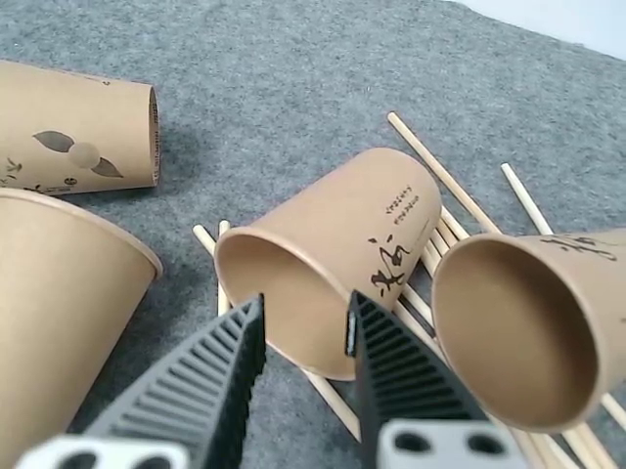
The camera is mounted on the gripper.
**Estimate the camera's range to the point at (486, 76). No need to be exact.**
31 cm.

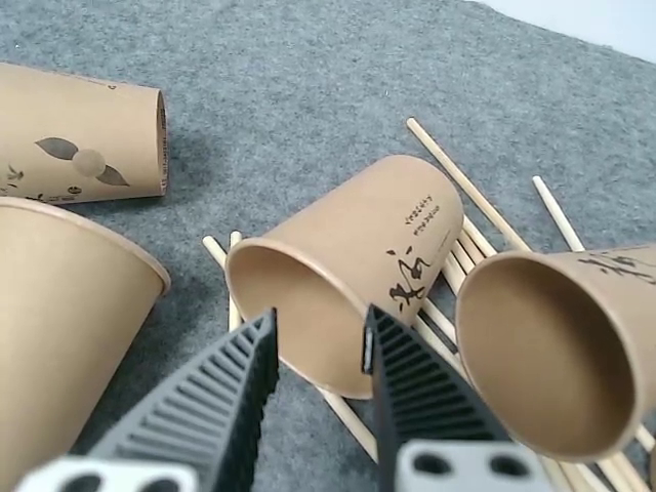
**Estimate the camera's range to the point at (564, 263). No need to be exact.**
13 cm.

